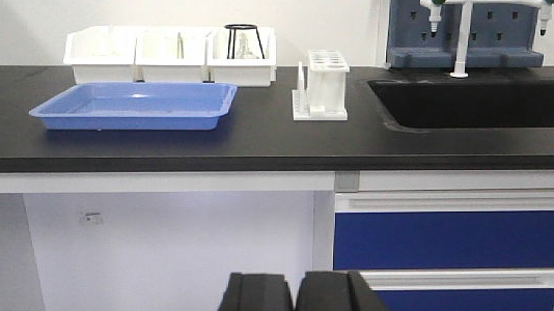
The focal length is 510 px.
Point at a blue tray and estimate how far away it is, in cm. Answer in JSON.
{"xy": [103, 105], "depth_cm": 104.7}
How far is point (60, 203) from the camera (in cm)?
118.0
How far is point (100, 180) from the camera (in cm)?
77.4
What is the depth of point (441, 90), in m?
1.261
